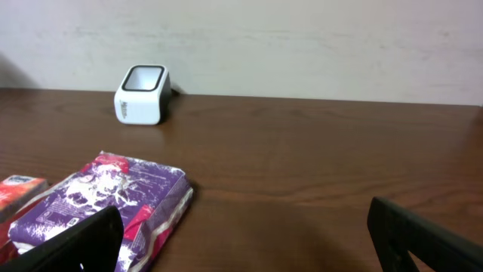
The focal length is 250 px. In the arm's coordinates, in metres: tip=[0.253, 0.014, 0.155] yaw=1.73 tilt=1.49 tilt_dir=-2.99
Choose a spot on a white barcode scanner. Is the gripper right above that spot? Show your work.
White barcode scanner: pixel (143, 94)
Going straight down, the gripper lands: below the image
Offset right in the image ≈ -0.181 m
Offset up in the image ≈ 0.372 m
Image right, in the arm's axes = (cos(yaw), sin(yaw)) = (cos(1.73), sin(1.73)) = (-0.159, 0.987)
Image up, in the arm's axes = (-sin(yaw), cos(yaw)) = (-0.987, -0.159)
Move = offset right · image right + offset up · image up = -0.181 · (-0.159, 0.987) + 0.372 · (-0.987, -0.159) = (-0.338, -0.238) m
Goal = tip + move = (0.253, 0.014) + (-0.338, -0.238) = (-0.085, -0.224) m
Distance to move = √((-0.338)² + (-0.238)²) = 0.413 m
Lined up (within 0.02 m)? 0.413 ≥ 0.02, so no
